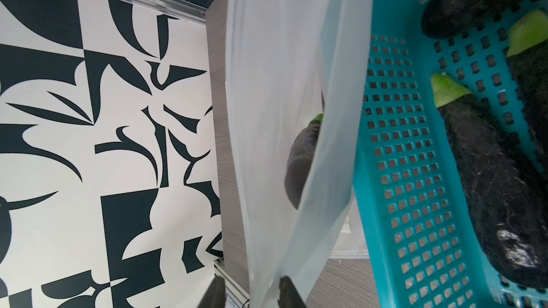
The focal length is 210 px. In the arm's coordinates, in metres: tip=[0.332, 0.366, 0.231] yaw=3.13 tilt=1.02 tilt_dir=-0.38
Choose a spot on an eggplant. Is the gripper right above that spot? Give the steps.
Eggplant: at (496, 211)
Going straight down, the gripper lands at: (376, 230)
Gap right in the picture ≈ 0.048 m
Gap up in the picture ≈ 0.016 m
Picture right, in the arm's axes = (cos(yaw), sin(yaw)) = (cos(3.13), sin(3.13)) = (-1.000, 0.012)
Picture up, in the arm's axes = (-sin(yaw), cos(yaw)) = (-0.012, -1.000)
Move = gap right * picture right + gap up * picture up = 0.048 * (-1.000, 0.012) + 0.016 * (-0.012, -1.000) = (-0.048, -0.015) m
Goal = tip + move = (0.332, 0.366) + (-0.048, -0.015) = (0.284, 0.351) m
Length of the move = sqrt((-0.048)^2 + (-0.015)^2) = 0.050 m
Lined up (within 0.02 m)? 0.050 >= 0.02, so no
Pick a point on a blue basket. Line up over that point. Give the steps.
Blue basket: at (448, 303)
Going straight down, the gripper lands at: (376, 230)
Gap right in the picture ≈ 0.033 m
Gap up in the picture ≈ -0.059 m
Picture right, in the arm's axes = (cos(yaw), sin(yaw)) = (cos(3.13), sin(3.13)) = (-1.000, 0.012)
Picture up, in the arm's axes = (-sin(yaw), cos(yaw)) = (-0.012, -1.000)
Move = gap right * picture right + gap up * picture up = 0.033 * (-1.000, 0.012) + (-0.059) * (-0.012, -1.000) = (-0.032, 0.059) m
Goal = tip + move = (0.332, 0.366) + (-0.032, 0.059) = (0.300, 0.425) m
Length of the move = sqrt((-0.032)^2 + 0.059^2) = 0.067 m
Already lined up (within 0.02 m)? 0.067 >= 0.02, so no
